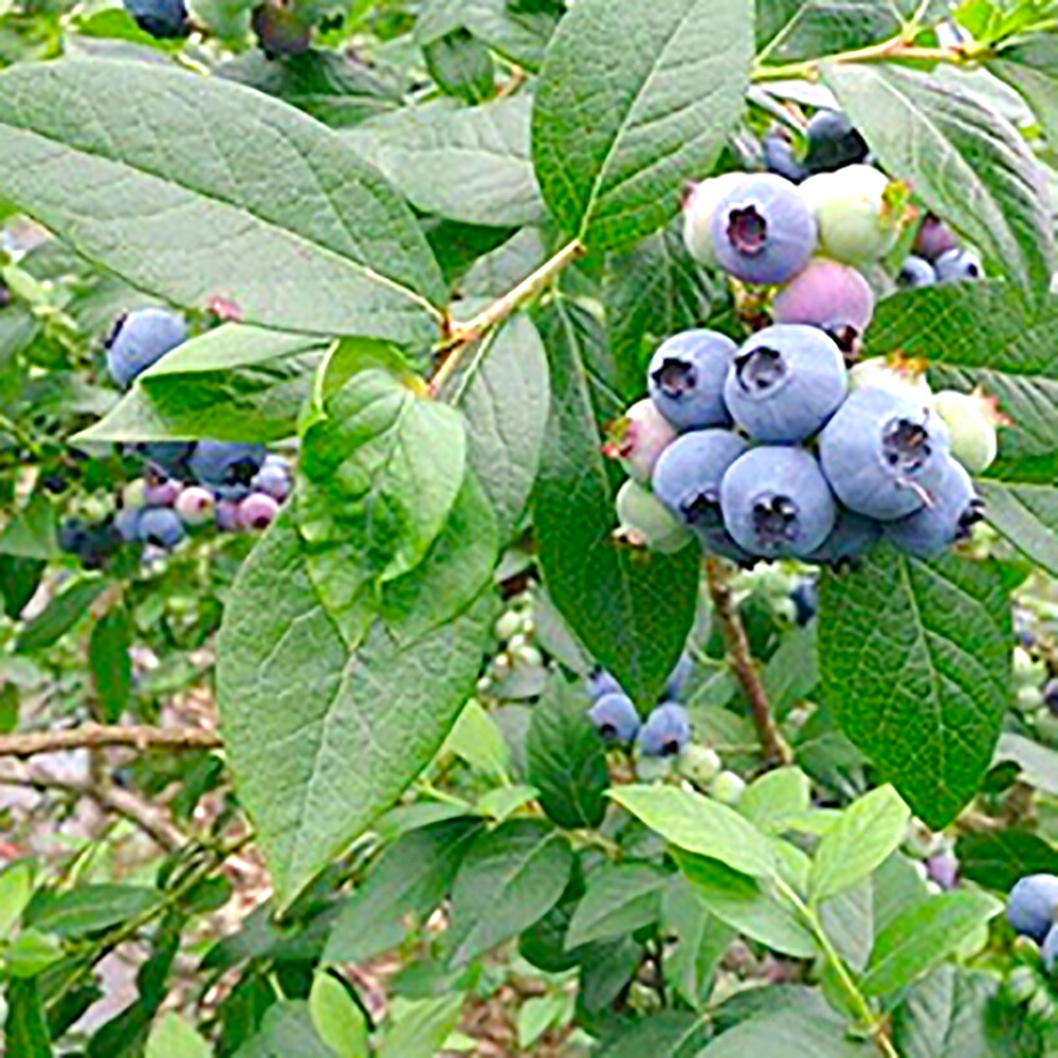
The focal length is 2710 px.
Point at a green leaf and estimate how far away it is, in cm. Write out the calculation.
Position in the image: (587, 552)
Endpoints: (545, 325), (651, 700)
Size in the image = √((651 - 545)² + (700 - 325)²) = 390 px
Physical size ≈ 5.3 cm
Depth = focal length · physical size / size in the image = 2710 · 5.3 / 390 = 36.8 cm
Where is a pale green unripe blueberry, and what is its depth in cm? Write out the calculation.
Position in the image: (856, 213)
Endpoints: (818, 175), (892, 248)
Size in the image = √((892 - 818)² + (248 - 175)²) = 104 px
Physical size ≈ 1.2 cm
Depth = focal length · physical size / size in the image = 2710 · 1.2 / 104 = 31.3 cm
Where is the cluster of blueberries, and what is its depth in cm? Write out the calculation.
Position in the image: (799, 393)
Endpoints: (799, 186), (802, 558)
Size in the image = √((802 - 799)² + (558 - 186)²) = 372 px
Physical size ≈ 4.3 cm
Depth = focal length · physical size / size in the image = 2710 · 4.3 / 372 = 31.3 cm
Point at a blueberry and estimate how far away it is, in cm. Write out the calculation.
Position in the image: (883, 454)
Endpoints: (849, 398), (917, 510)
Size in the image = √((917 - 849)² + (510 - 398)²) = 131 px
Physical size ≈ 1.5 cm
Depth = focal length · physical size / size in the image = 2710 · 1.5 / 131 = 31.0 cm
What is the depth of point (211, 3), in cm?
42.0
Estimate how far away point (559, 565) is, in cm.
36.4
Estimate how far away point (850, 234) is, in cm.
32.2
